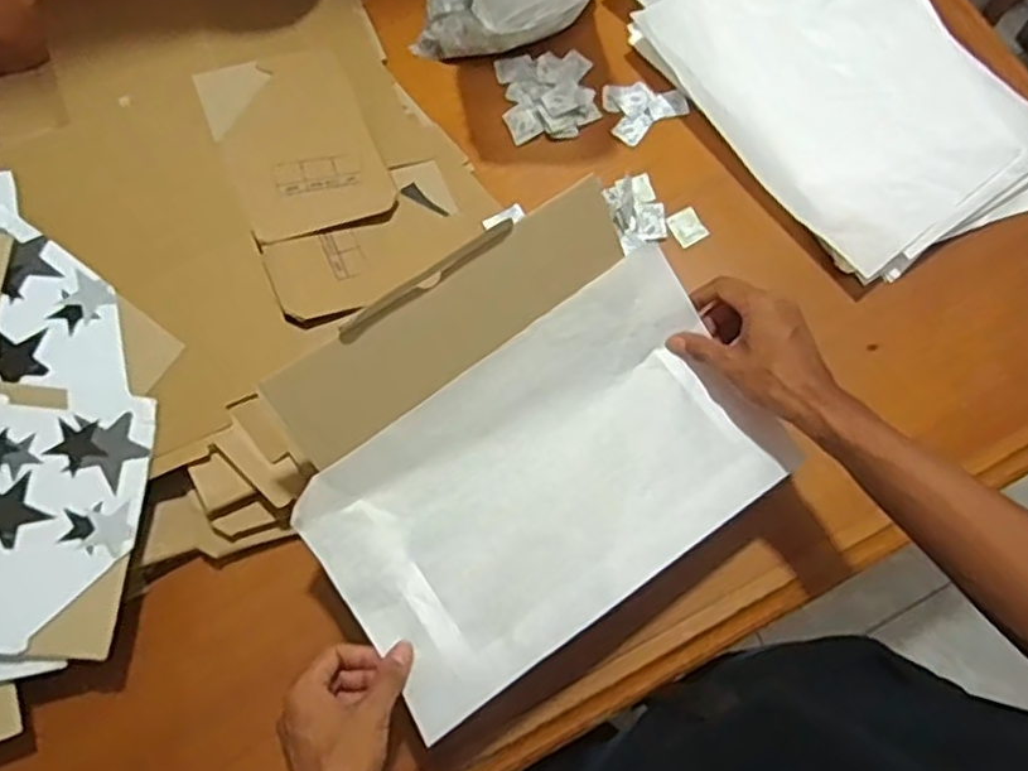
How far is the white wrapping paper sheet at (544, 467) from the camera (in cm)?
59.4
